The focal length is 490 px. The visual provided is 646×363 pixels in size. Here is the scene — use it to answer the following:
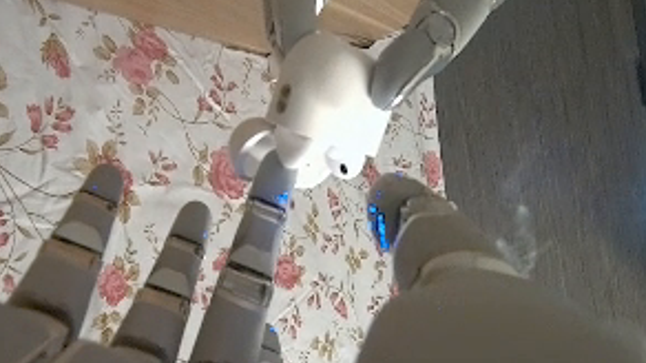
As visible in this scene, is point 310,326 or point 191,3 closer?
point 191,3

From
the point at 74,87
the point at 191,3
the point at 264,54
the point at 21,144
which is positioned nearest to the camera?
the point at 21,144

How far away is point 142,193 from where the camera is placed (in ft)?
2.151

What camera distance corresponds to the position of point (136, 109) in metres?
0.675

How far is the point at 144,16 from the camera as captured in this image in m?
0.701

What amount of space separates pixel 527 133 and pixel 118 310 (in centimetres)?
167.5

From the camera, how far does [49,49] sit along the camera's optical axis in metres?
0.598

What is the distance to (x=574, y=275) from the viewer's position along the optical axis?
5.958 feet

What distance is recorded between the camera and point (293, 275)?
0.835 metres

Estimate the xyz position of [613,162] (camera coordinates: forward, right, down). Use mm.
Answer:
(1781, 941, -41)

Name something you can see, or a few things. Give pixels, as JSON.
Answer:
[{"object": "case", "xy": [310, 116]}]

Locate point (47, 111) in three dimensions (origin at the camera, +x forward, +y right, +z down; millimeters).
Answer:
(580, -338, -79)

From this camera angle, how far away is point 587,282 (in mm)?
1789

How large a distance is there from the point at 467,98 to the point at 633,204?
63.6 centimetres

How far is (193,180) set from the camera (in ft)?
2.376

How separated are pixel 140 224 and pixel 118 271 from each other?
68 millimetres

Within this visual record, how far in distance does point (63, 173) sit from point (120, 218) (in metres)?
0.087

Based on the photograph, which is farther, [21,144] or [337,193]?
[337,193]
